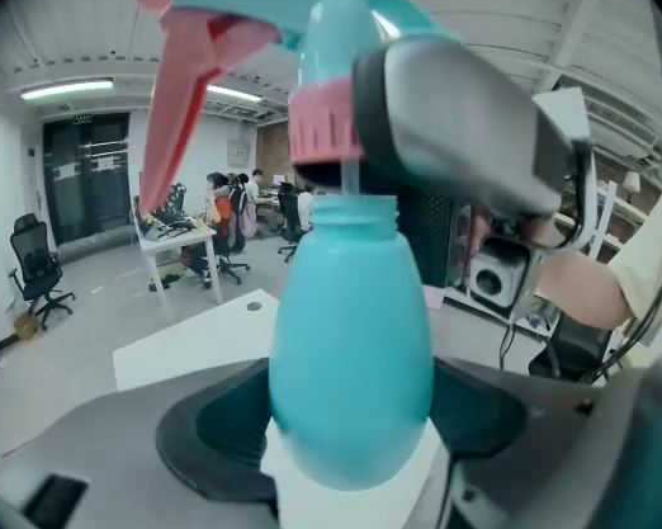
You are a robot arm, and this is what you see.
The spot at pixel 250,185 nearer to the lens than the spot at pixel 188,308? No.
Find the teal egg-shaped plastic spray bottle. Give the pixel, then the depth in m. 351,335, 0.09 m
